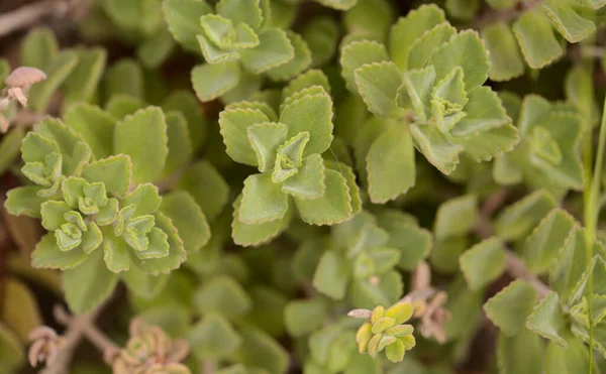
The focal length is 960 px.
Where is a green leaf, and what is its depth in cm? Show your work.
Pixel: (391, 164)
Edges: (383, 203), (399, 126)
Size in the image = sqrt((399 - 383)**2 + (203 - 126)**2) = 79 px
Actual size ~ 2.7 cm
Distance from the camera = focal length * actual size / size in the image = 960 * 2.7 / 79 = 32.8 cm
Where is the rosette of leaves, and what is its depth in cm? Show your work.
Pixel: (104, 203)
Edges: (68, 112), (140, 287)
Size in the image = sqrt((140 - 68)**2 + (287 - 112)**2) = 189 px
Actual size ~ 6.5 cm
Distance from the camera = focal length * actual size / size in the image = 960 * 6.5 / 189 = 33.0 cm
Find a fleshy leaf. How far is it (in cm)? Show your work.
Pixel: (144, 142)
Edges: (140, 110), (146, 180)
Size in the image = sqrt((146 - 140)**2 + (180 - 110)**2) = 70 px
Actual size ~ 2.5 cm
Distance from the camera = focal length * actual size / size in the image = 960 * 2.5 / 70 = 34.3 cm
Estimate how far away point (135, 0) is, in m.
0.388
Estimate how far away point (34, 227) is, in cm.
40.1
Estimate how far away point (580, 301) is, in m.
0.329
